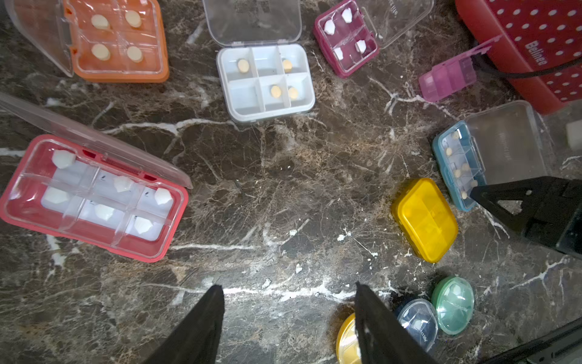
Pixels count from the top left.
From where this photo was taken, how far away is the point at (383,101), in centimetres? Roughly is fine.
27 cm, roughly.

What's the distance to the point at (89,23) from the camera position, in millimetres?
166 mm, roughly.

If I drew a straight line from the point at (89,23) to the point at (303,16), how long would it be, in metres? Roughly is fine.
Somewhere around 0.20 m.

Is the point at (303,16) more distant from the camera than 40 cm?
Nope.

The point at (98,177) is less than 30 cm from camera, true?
Yep.

